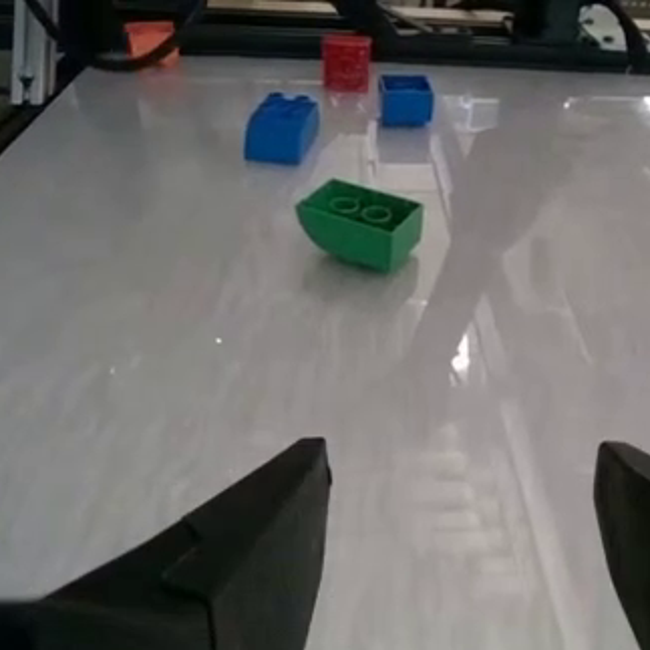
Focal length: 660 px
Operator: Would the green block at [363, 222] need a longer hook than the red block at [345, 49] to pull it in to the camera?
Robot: no
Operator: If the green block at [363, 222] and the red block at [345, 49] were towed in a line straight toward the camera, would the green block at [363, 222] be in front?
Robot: yes
